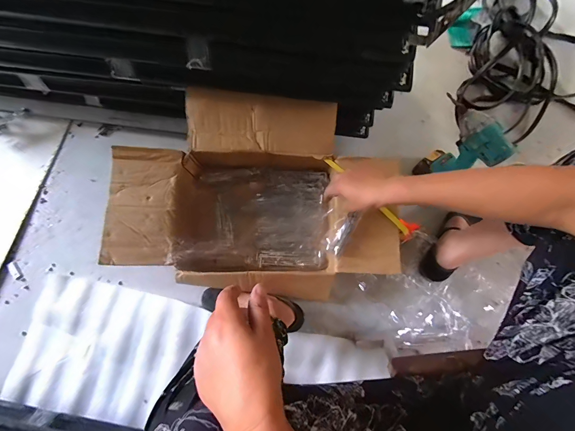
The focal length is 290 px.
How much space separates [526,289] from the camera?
44.7cm

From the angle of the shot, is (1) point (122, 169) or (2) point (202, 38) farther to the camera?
(1) point (122, 169)

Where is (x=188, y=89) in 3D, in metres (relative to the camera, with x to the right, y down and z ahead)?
(-0.221, -0.279, 0.652)

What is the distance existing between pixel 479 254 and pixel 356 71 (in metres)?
0.48

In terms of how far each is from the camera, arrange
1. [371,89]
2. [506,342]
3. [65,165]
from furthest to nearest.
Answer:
1. [65,165]
2. [371,89]
3. [506,342]

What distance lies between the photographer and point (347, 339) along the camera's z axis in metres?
0.73

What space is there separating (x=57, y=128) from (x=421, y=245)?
3.654 feet

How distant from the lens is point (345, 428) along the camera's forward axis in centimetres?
30.7

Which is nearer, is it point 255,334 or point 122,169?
point 255,334

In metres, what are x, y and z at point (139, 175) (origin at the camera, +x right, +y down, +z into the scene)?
(-0.330, -0.089, 0.655)

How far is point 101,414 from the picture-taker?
0.65m

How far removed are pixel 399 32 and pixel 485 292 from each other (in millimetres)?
657

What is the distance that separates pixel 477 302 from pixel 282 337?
55.6 centimetres

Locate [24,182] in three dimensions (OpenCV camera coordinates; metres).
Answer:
(-0.746, -0.094, 0.831)

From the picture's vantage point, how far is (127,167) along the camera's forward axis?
0.65m

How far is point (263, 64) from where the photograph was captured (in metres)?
0.54

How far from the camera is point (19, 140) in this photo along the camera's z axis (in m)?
0.87

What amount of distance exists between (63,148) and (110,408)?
70.7 centimetres

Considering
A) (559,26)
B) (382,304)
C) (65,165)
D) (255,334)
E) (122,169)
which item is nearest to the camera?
(255,334)

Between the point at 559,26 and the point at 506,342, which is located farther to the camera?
the point at 559,26

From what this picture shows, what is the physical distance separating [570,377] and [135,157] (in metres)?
0.80

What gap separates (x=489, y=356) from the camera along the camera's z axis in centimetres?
42.8

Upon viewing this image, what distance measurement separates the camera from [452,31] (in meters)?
0.97
